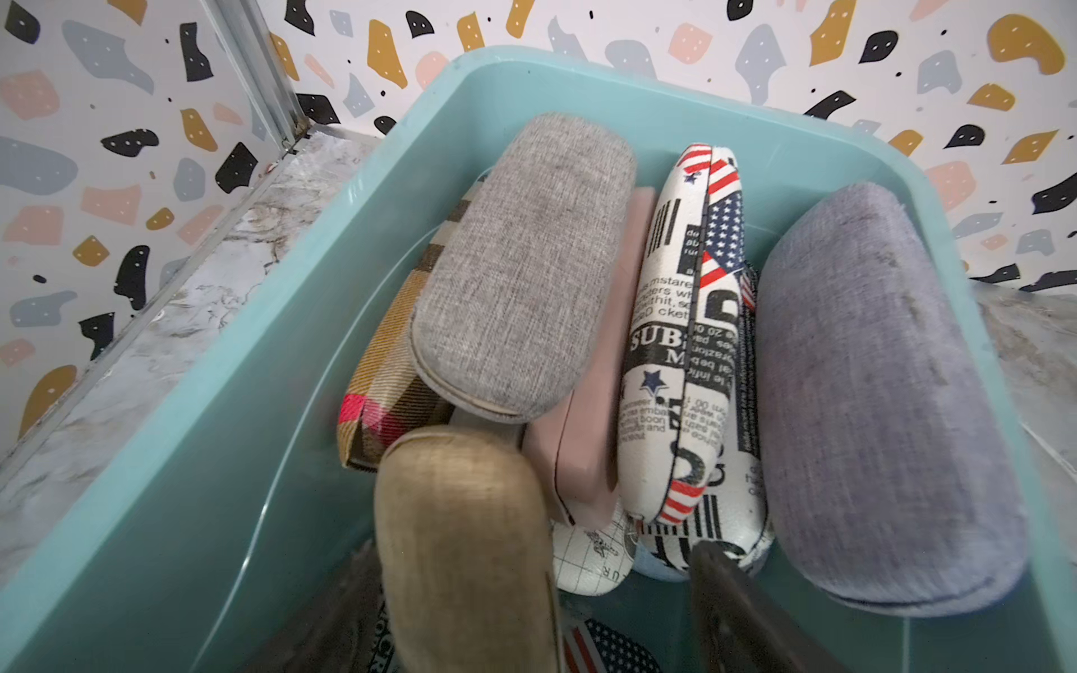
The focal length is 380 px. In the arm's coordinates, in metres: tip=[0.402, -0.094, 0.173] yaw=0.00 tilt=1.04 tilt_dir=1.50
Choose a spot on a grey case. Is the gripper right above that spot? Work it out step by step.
Grey case: at (525, 262)
Where the gripper would land: (527, 567)
Offset right in the image ≈ -0.004 m
Offset up in the image ≈ 0.084 m
Image right, in the arm's axes = (cos(yaw), sin(yaw)) = (cos(0.00), sin(0.00)) = (1.000, 0.000)
Image up, in the arm's axes = (-sin(yaw), cos(yaw)) = (0.000, 1.000)
Move = offset right × image right + offset up × image up = -0.004 × (1.000, 0.000) + 0.084 × (0.000, 1.000) = (-0.004, 0.084) m
Target = tip + move = (0.402, -0.094) + (-0.004, 0.084) = (0.398, -0.010) m
Length of the move = √((-0.004)² + 0.084²) = 0.084 m
Lined up (within 0.02 m)? 0.084 ≥ 0.02, so no
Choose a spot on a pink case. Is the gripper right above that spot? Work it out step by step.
Pink case: at (588, 419)
Where the gripper would land: (527, 567)
Offset right in the image ≈ 0.022 m
Offset up in the image ≈ 0.045 m
Image right, in the arm's axes = (cos(yaw), sin(yaw)) = (cos(0.00), sin(0.00)) = (1.000, 0.000)
Image up, in the arm's axes = (-sin(yaw), cos(yaw)) = (0.000, 1.000)
Move = offset right × image right + offset up × image up = 0.022 × (1.000, 0.000) + 0.045 × (0.000, 1.000) = (0.022, 0.045) m
Target = tip + move = (0.402, -0.094) + (0.022, 0.045) = (0.424, -0.049) m
Length of the move = √(0.022² + 0.045²) = 0.050 m
Lined up (within 0.02 m)? 0.050 ≥ 0.02, so no
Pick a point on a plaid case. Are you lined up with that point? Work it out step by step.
Plaid case: at (385, 374)
Where the gripper would land: (527, 567)
Offset right in the image ≈ -0.052 m
Offset up in the image ≈ 0.059 m
Image right, in the arm's axes = (cos(yaw), sin(yaw)) = (cos(0.00), sin(0.00)) = (1.000, 0.000)
Image up, in the arm's axes = (-sin(yaw), cos(yaw)) = (0.000, 1.000)
Move = offset right × image right + offset up × image up = -0.052 × (1.000, 0.000) + 0.059 × (0.000, 1.000) = (-0.052, 0.059) m
Target = tip + move = (0.402, -0.094) + (-0.052, 0.059) = (0.350, -0.035) m
Length of the move = √((-0.052)² + 0.059²) = 0.079 m
Lined up (within 0.02 m)? 0.079 ≥ 0.02, so no
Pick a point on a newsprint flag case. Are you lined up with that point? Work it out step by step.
Newsprint flag case: at (682, 350)
Where the gripper would land: (527, 567)
Offset right in the image ≈ 0.051 m
Offset up in the image ≈ 0.060 m
Image right, in the arm's axes = (cos(yaw), sin(yaw)) = (cos(0.00), sin(0.00)) = (1.000, 0.000)
Image up, in the arm's axes = (-sin(yaw), cos(yaw)) = (0.000, 1.000)
Move = offset right × image right + offset up × image up = 0.051 × (1.000, 0.000) + 0.060 × (0.000, 1.000) = (0.051, 0.060) m
Target = tip + move = (0.402, -0.094) + (0.051, 0.060) = (0.453, -0.034) m
Length of the move = √(0.051² + 0.060²) = 0.079 m
Lined up (within 0.02 m)? 0.079 ≥ 0.02, so no
